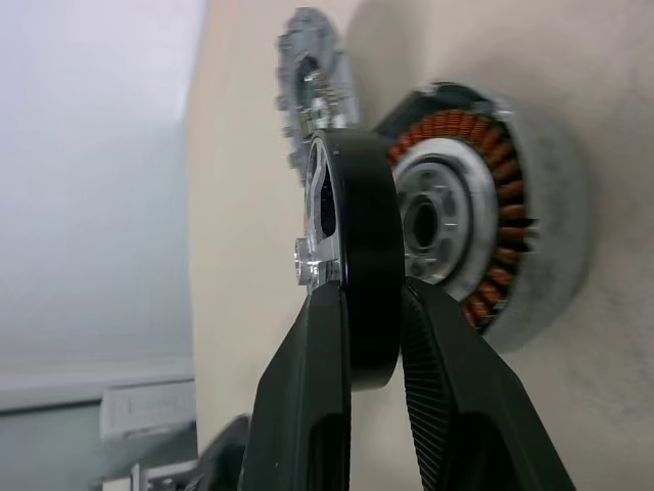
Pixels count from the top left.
between pixel (563, 352) and pixel (292, 338) which is further from camera
pixel (563, 352)
Does pixel (624, 248) appear deeper in the image than pixel (377, 52)? True or false?
false
How far from pixel (606, 434) is the motor housing seen at (480, 236) (cm)? Number only.
6.2
Pixel (292, 338) is how far from pixel (563, 352) (cm)? Number only.
8.8
Tell me: pixel (432, 130) or pixel (598, 78), which is nearer the camera?
pixel (598, 78)
From this vantage point, how far off is the motor housing seen at (480, 236) (cm)? Number only.
11.3
What's the distance to pixel (606, 434) from the camera position (cm)? Number only.
10.7
